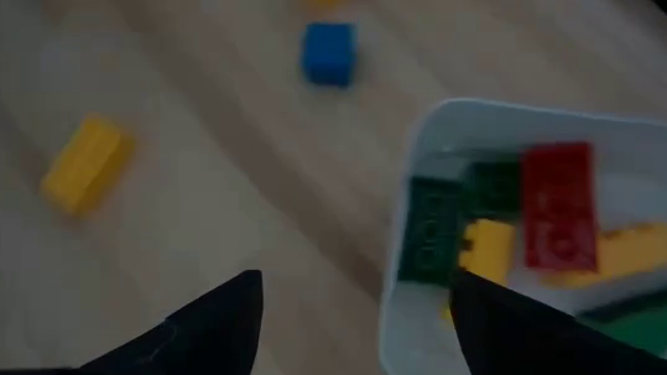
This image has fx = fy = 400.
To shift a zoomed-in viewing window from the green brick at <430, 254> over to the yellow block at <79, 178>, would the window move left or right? Left.
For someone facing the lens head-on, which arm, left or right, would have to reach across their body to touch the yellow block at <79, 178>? Left.
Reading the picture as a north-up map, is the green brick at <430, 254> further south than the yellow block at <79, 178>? Yes.
